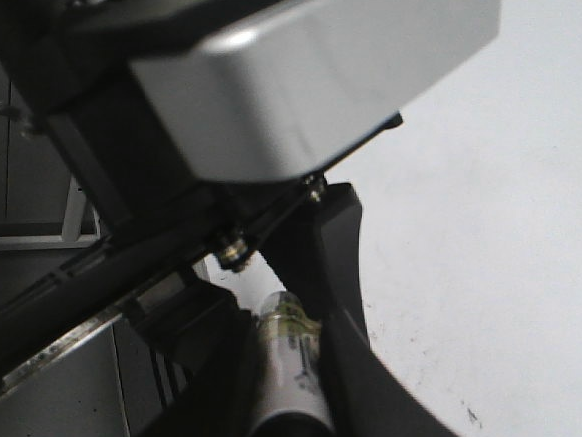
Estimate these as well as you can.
| point (192,174)/point (451,176) closer to camera | Point (192,174). |
| sensor-to-point (248,48) distance | 0.073m. |
| which farther point (144,217) vs point (234,132) | Point (144,217). |
